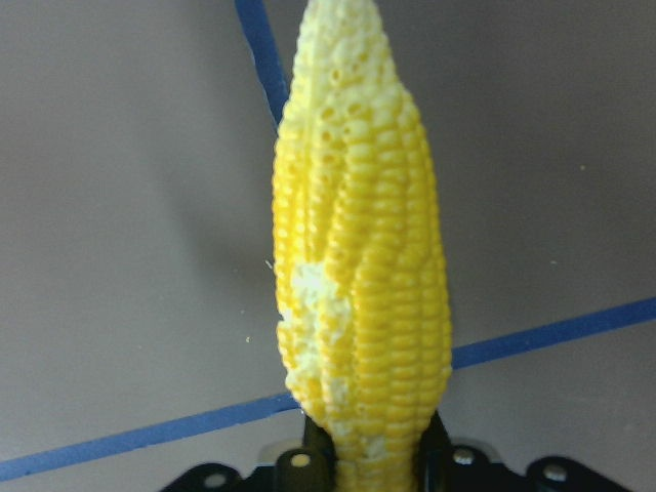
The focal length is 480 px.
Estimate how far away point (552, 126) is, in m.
0.186
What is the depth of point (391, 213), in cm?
11.4
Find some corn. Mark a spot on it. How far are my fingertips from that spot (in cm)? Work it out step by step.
Where the fingertips would meet: at (367, 418), depth ≈ 16.0 cm
Corn: at (365, 325), depth ≈ 11.7 cm
Forward = object depth - fingertip depth = 11.7 - 16.0 = -4.3 cm
Right of the fingertips ≈ -0.4 cm
Down from the fingertips ≈ -3.8 cm
Total distance = √(forward² + right² + down²) = √((-4.3)² + (-0.4)² + (-3.8)²) = 5.8 cm
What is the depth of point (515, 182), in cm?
19.2
